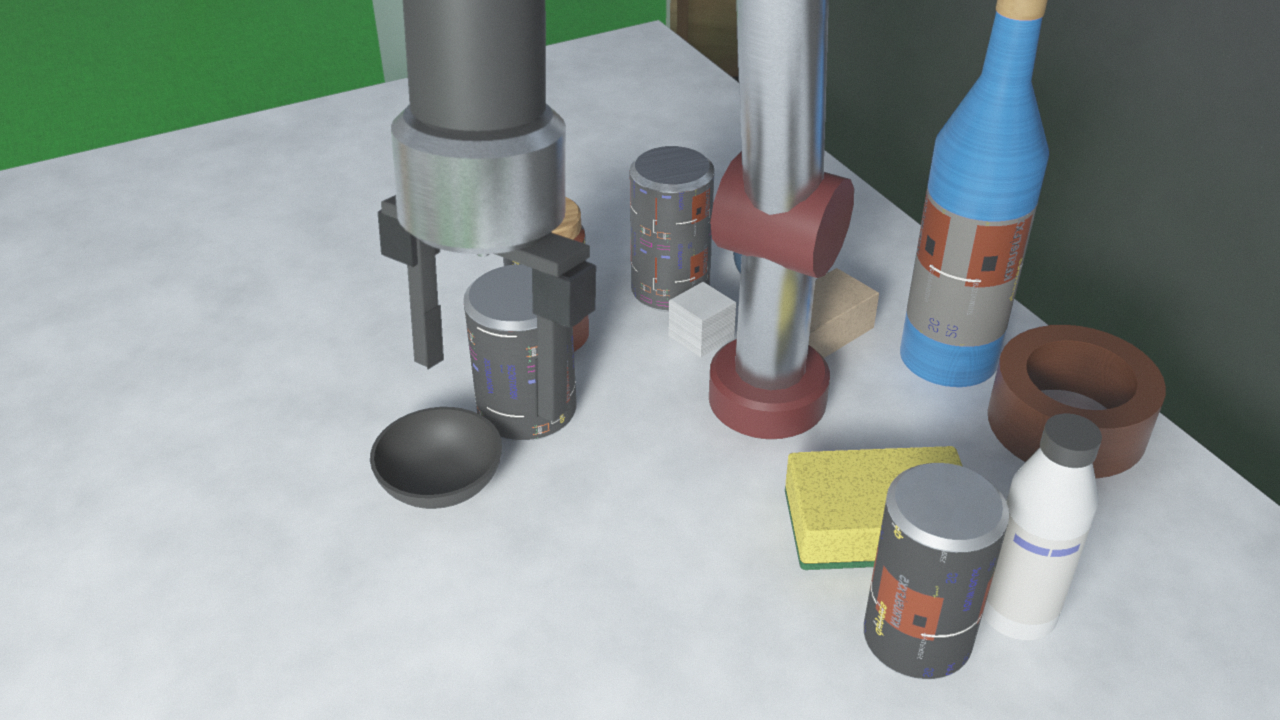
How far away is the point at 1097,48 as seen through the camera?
1.140 m

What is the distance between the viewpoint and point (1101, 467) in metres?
0.835

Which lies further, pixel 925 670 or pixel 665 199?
pixel 665 199

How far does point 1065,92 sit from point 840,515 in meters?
0.633

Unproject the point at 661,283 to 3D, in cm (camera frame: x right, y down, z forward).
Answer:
(1.7, -6.1, 96.8)

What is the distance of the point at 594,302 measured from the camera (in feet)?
1.576

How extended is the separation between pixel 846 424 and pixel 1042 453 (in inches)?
9.00

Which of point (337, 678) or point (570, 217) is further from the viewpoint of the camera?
point (570, 217)

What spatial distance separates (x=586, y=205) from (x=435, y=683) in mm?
528

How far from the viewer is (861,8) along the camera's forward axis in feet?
4.748

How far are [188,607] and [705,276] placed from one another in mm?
462

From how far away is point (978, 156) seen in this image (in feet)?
2.619

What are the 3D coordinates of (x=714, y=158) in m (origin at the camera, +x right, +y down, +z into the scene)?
(0.073, -0.197, 1.180)

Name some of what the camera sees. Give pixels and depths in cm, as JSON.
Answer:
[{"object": "can", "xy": [933, 569], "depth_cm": 64.9}]

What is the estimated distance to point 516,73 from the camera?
433 millimetres

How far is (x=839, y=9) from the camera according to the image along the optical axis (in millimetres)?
1488

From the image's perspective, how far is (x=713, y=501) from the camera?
2.712ft

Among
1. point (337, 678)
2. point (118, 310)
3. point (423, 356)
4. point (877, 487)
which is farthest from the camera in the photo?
point (118, 310)
